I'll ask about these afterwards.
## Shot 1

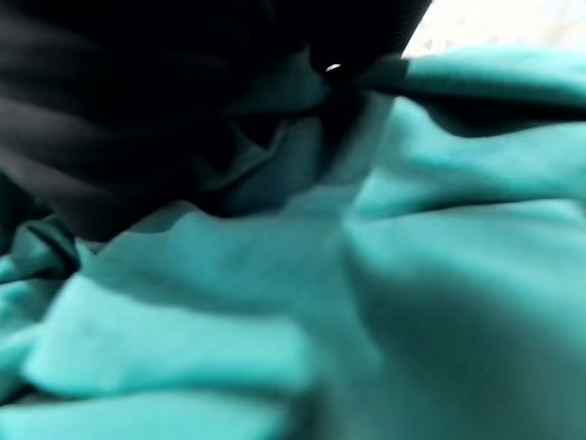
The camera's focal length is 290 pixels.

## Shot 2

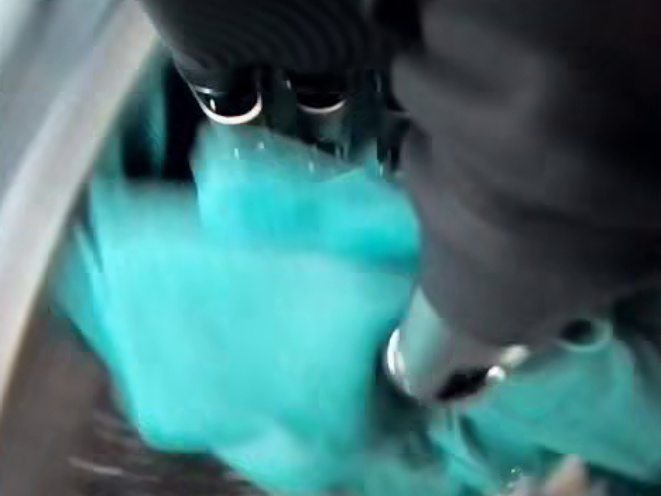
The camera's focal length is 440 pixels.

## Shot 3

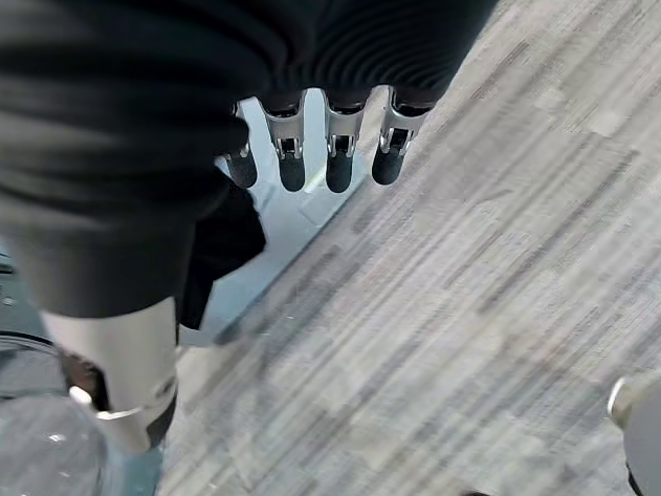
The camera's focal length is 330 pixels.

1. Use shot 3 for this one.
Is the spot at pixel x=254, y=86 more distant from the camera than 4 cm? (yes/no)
Yes.
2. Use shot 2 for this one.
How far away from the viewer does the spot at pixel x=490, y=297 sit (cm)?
8.3
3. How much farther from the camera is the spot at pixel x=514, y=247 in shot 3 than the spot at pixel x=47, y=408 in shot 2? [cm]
42.5
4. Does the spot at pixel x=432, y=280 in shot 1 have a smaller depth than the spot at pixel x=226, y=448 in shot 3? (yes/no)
Yes.
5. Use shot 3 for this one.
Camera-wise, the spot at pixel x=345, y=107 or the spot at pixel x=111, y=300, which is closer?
spot at pixel x=111, y=300
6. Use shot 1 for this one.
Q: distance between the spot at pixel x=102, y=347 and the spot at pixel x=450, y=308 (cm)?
6.3
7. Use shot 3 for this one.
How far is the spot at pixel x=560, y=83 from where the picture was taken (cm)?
62.2
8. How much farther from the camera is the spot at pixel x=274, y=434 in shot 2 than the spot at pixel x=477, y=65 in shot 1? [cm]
6.9
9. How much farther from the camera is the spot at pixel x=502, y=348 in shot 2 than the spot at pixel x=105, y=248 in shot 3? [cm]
4.2
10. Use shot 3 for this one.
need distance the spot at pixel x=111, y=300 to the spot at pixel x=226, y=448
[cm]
70.8
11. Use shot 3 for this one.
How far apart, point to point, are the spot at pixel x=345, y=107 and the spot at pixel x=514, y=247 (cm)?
52.6
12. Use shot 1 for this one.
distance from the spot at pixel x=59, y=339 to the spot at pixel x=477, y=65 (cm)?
11.3
